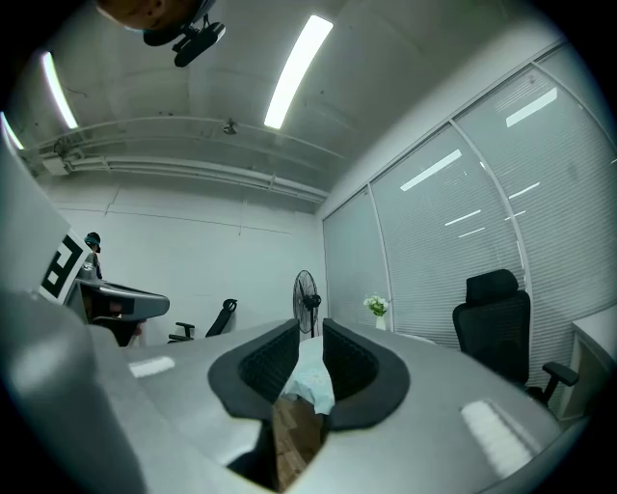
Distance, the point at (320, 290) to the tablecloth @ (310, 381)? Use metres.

Looks like 1.772 metres.

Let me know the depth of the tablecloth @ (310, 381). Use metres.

Looks like 0.525 metres.

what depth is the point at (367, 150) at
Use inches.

Depth: 66.7 inches.

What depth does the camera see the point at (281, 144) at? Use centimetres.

Estimated at 224.5 centimetres.

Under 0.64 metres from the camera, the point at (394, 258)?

nope

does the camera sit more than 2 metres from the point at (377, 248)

nope

